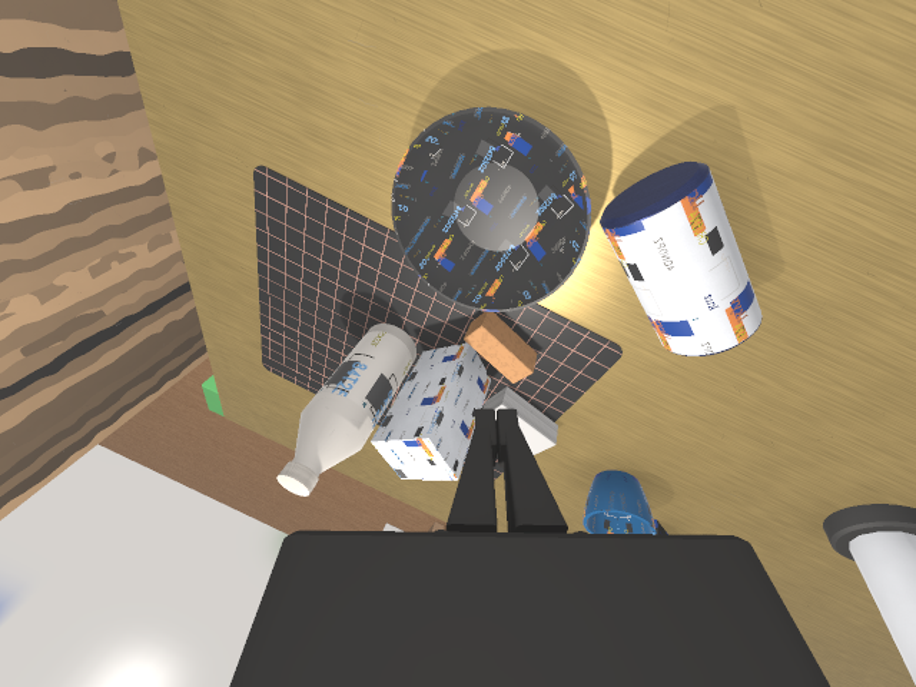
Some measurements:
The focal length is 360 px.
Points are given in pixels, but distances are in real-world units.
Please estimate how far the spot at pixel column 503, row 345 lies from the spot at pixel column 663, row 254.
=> about 16 cm
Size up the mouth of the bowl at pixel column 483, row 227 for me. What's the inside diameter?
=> about 15 cm
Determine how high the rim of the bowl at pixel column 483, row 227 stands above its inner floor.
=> about 4 cm
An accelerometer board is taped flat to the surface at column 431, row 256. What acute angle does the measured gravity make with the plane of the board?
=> about 43°
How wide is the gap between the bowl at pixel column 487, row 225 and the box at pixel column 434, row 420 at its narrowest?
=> about 7 cm
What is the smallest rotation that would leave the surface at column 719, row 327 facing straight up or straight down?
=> about 12°
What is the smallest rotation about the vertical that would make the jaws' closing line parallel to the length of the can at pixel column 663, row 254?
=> about 54°
